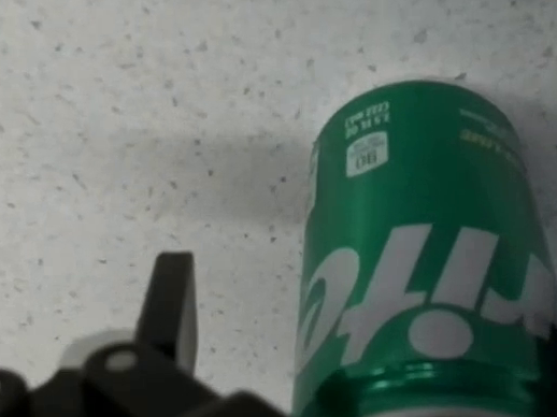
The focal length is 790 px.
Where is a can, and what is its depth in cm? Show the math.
Pixel: (423, 210)
Edge pixels: (300, 279), (551, 256)
Size in the image = √((551 − 300)² + (279 − 256)²) = 252 px
Physical size ≈ 5.3 cm
Distance = focal length × physical size / size in the image = 790 × 5.3 / 252 = 16.6 cm
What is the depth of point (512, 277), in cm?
15.4
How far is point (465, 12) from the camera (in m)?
0.18
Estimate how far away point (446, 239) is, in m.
0.16
